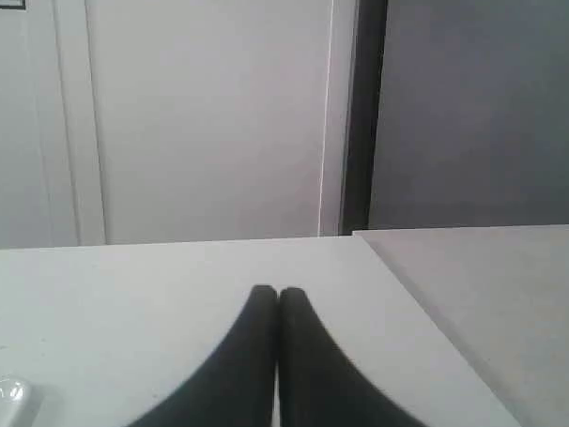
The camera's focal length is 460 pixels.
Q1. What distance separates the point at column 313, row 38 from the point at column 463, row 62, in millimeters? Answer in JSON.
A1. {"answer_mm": 341}

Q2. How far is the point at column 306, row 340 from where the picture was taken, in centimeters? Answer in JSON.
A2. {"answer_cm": 8.4}

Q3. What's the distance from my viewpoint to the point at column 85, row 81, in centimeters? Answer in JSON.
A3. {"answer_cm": 101.3}

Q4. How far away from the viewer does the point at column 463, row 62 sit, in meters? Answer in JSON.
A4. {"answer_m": 0.961}

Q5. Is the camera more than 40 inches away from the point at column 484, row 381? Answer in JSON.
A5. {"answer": false}

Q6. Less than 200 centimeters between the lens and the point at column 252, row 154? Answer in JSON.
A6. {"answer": true}

